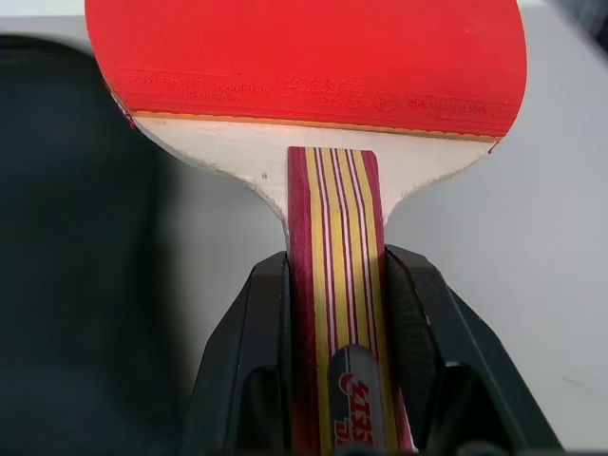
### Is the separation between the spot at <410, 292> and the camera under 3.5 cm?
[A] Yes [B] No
B

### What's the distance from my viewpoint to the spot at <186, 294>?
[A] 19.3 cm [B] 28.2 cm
A

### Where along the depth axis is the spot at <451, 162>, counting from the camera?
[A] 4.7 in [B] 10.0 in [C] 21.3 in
A

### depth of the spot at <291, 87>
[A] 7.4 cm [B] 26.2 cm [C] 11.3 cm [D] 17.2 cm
C

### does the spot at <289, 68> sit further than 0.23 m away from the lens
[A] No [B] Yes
A

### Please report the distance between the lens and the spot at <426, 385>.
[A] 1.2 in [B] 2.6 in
B

